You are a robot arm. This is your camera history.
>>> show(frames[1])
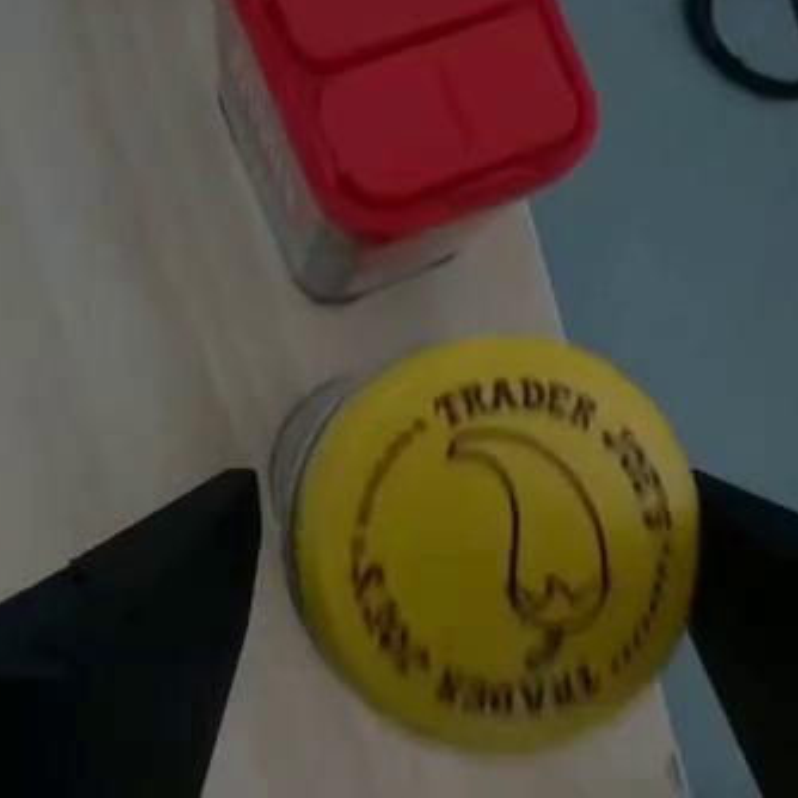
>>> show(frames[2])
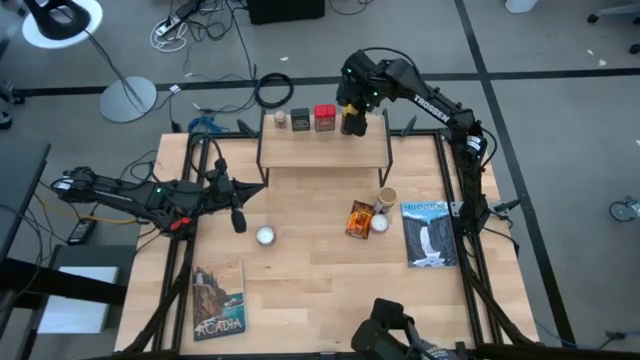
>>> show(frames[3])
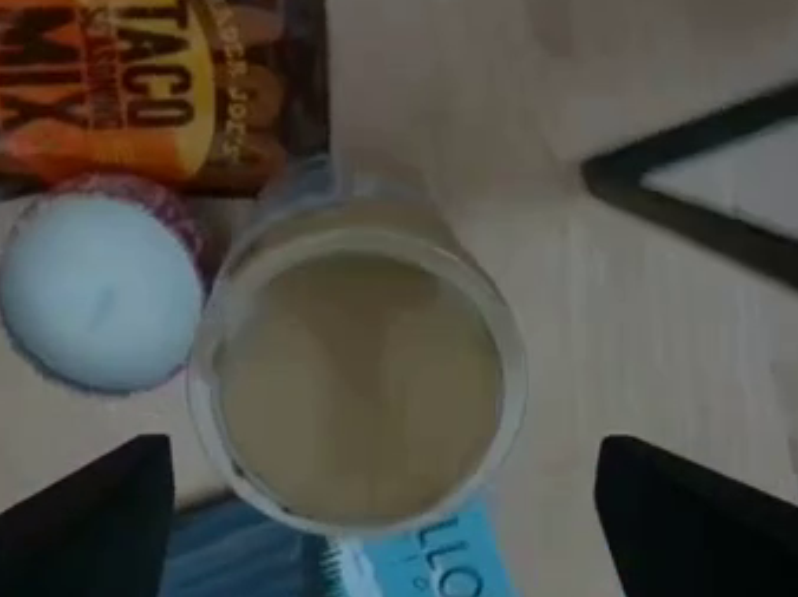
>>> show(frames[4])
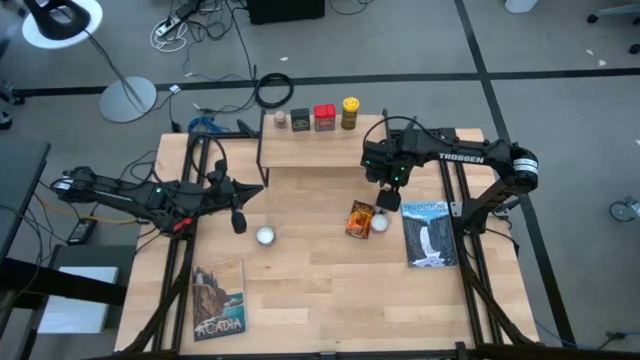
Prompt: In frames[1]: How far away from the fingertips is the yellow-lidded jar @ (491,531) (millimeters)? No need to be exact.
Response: 23 millimetres

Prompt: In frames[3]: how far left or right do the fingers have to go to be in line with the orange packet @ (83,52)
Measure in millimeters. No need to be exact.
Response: Left: 73 millimetres

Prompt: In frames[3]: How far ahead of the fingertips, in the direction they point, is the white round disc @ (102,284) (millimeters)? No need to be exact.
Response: 103 millimetres

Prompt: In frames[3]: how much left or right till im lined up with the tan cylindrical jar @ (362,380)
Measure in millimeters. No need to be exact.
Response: Left: 2 millimetres

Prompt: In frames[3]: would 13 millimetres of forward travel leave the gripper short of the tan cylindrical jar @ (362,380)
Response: Yes

